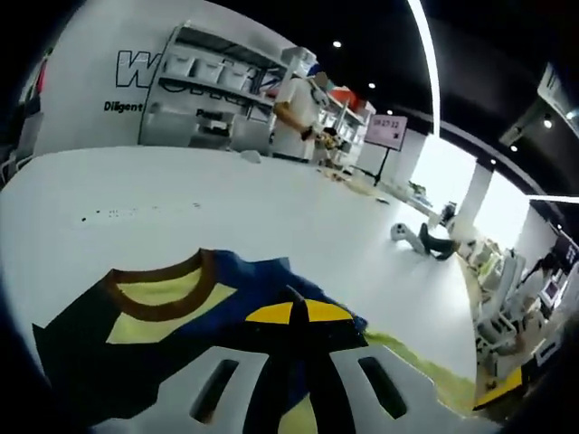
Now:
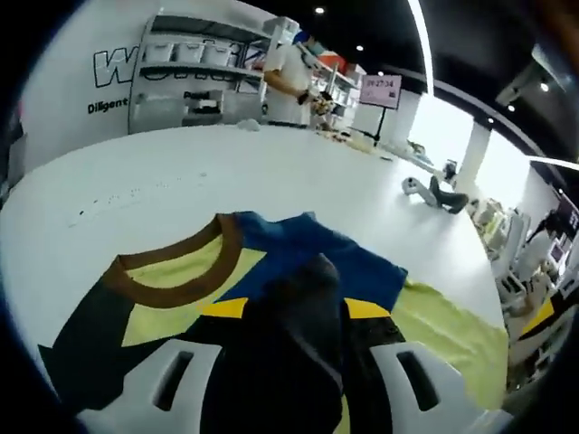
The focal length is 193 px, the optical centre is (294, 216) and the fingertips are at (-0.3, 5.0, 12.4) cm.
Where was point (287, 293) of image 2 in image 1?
[243, 332]
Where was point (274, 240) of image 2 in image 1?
[246, 280]
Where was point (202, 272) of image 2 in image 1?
[179, 298]
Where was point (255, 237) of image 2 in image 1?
[230, 274]
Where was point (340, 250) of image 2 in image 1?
[305, 296]
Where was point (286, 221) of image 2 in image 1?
[259, 263]
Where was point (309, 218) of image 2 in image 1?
[280, 264]
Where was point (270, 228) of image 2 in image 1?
[244, 268]
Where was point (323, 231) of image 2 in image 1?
[291, 278]
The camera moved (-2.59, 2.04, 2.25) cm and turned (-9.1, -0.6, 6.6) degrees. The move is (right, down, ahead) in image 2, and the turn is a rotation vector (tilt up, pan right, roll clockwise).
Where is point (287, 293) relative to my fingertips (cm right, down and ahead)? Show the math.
Same point in image 1: (243, 332)
Lens distortion: too large to triangulate
Estimated depth: about 11.9 cm
Right of the camera: about -0.4 cm
Down from the camera: about 5.1 cm
From the fingertips = (right, down, depth) - fingertips = (-0.4, 5.1, 11.9) - (-0.3, 5.0, 12.4) = (-0.1, 0.1, -0.5) cm
Between the fingers? yes
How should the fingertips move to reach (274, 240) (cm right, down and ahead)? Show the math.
Same point in image 1: (246, 280)
Lens distortion: too large to triangulate
Estimated depth: about 19.6 cm
Right of the camera = (x - centre x) * depth / focal length = (274 - 294) * 19.6 / 193 = -2.0 cm
Down from the camera = (y - centre y) * depth / focal length = (240 - 216) * 19.6 / 193 = 2.4 cm
From the fingertips = (right, down, depth) - fingertips = (-2.0, 2.4, 19.6) - (-0.3, 5.0, 12.4) = (-1.7, -2.6, 7.2) cm
Between the fingers? no
